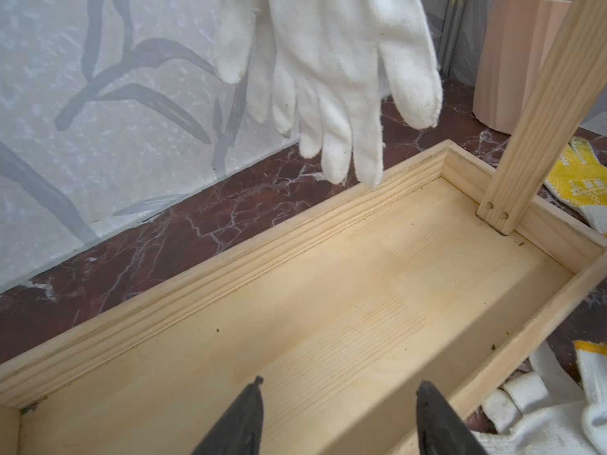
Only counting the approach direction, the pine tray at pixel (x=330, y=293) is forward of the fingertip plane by 0.186 m.
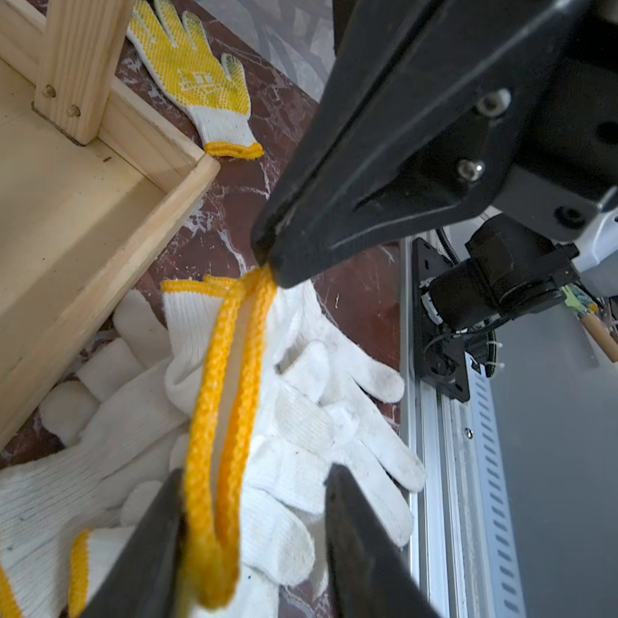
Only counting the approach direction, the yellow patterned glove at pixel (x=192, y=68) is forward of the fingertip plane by 0.432 m.
